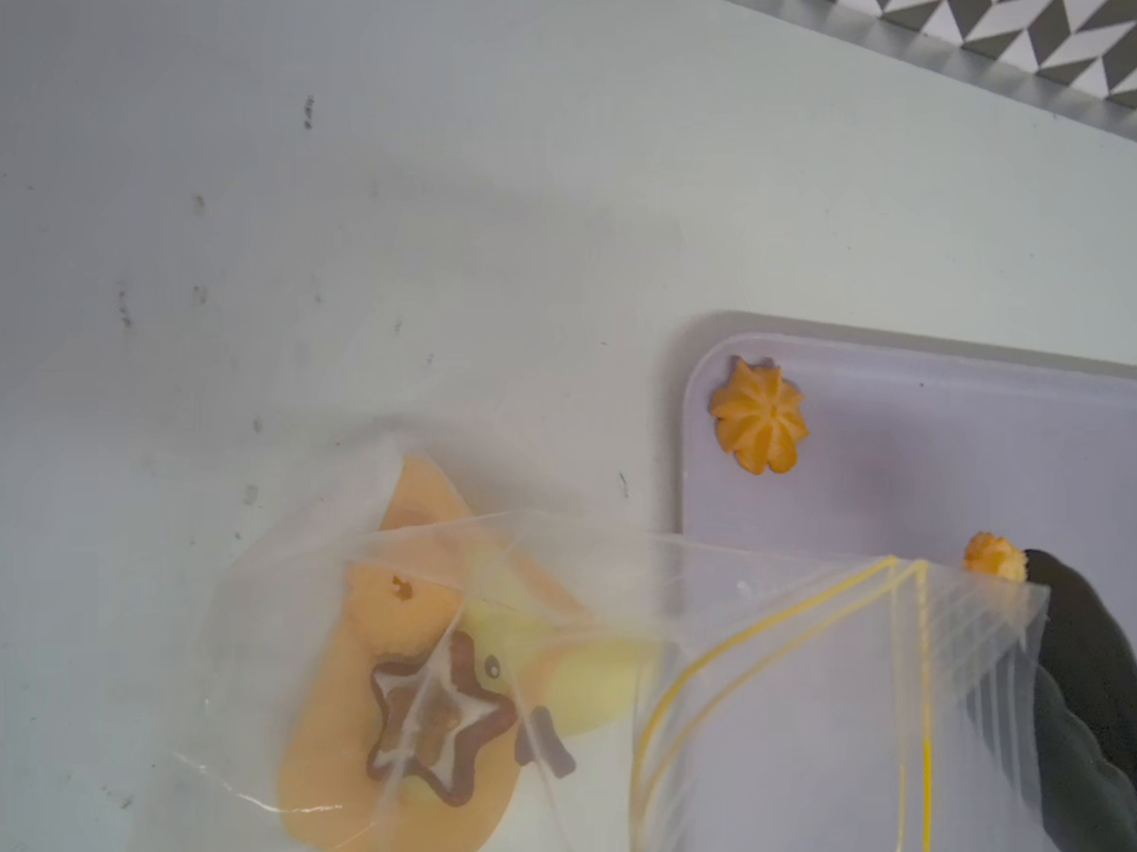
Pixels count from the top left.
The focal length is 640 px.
[request] Considering only width, is the flower cookie near x=757, y=415 narrow enough to pass between fingers opened to 31 millimetres? Answer yes or no.
[reply] No
[request] Compared with the flower cookie near x=757, y=415, is the star-topped cookie near x=433, y=722 on the right or the left in the picture?
[reply] left
[request] To get the flower cookie near x=757, y=415 onto the star-topped cookie near x=433, y=722, is the required image direction down or up?
[reply] down
